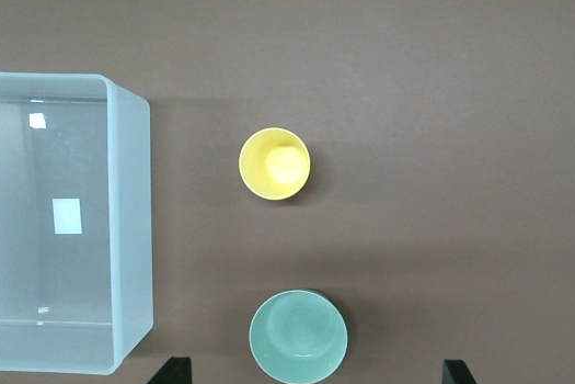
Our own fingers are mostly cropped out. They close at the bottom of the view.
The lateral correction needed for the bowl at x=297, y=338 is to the left.
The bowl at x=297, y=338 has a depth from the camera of 0.562 m.
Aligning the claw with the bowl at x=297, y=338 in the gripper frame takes 0.055 m to the left and 0.148 m down.
